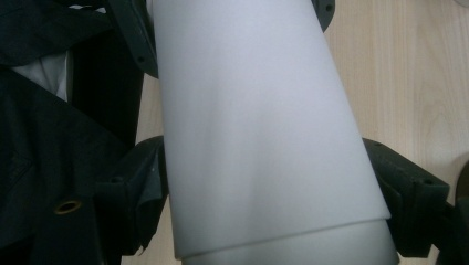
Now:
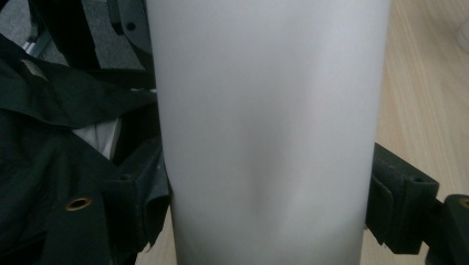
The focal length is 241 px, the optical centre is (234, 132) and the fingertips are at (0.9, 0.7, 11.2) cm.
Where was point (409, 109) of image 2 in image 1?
[384, 56]
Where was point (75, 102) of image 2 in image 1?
[3, 27]
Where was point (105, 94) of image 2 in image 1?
[42, 16]
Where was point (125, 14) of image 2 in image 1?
out of view
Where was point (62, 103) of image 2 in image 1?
out of view
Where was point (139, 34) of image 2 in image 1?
out of view
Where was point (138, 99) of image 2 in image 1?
[89, 25]
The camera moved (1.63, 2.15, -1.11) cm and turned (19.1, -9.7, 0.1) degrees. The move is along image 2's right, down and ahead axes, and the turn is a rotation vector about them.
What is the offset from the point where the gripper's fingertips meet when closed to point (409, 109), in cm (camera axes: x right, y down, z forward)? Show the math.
In image 1: (384, 56)
Lens distortion: small
With the camera's turn undone = (384, 56) rotated by (-19.1, 9.7, -0.1) degrees = (438, 134)
Disparity in x = 438 - 409 = 29 px
Pixels from centre = 438 - 234 = 204 px
Depth = (focal length * move right - pixels from centre * move ahead) / disparity = (241 * 1.63 - 204 * (-1.11)) / 29 = (392.83 - (-226.44)) / 29 = 619.27 / 29 = 21.4 cm
Right of the camera: about 15.8 cm
Down from the camera: about -2.0 cm
From the fingertips = (right, down, depth) - fingertips = (15.8, -2.0, 21.4) - (0.9, 0.7, 11.2) = (14.9, -2.7, 10.2) cm
Between the fingers? no
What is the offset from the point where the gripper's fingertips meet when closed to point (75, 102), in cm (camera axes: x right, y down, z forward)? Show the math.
In image 1: (3, 27)
Lens distortion: small
With the camera's turn undone = (3, 27) rotated by (-19.1, 9.7, -0.1) degrees = (84, 121)
Disparity in y = 121 - 102 = 19 px
Pixels from centre = 121 - 132 = -11 px
Depth = (focal length * move down - pixels from centre * move ahead) / disparity = (241 * 2.15 - (-11) * (-1.11)) / 19 = (518.15 - 12.21) / 19 = 505.94 / 19 = 26.6 cm
Right of the camera = (x - centre x) * depth / focal length = (75 - 234) * 26.6 / 241 = -17.5 cm
Down from the camera = (y - centre y) * depth / focal length = (102 - 132) * 26.6 / 241 = -3.3 cm
From the fingertips = (right, down, depth) - fingertips = (-17.5, -3.3, 26.6) - (0.9, 0.7, 11.2) = (-18.4, -4.0, 15.4) cm
Between the fingers? no
